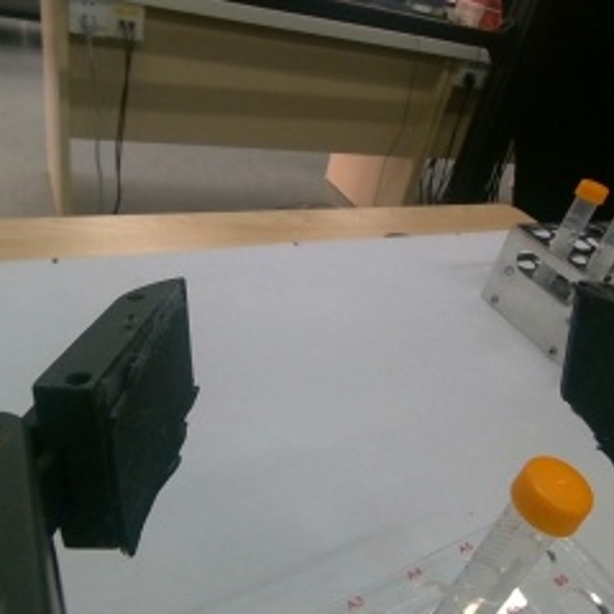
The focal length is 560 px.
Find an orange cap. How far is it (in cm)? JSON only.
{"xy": [551, 489], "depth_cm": 15.8}
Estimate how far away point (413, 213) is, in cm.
67.8
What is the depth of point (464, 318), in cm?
46.3
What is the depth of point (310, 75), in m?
1.596
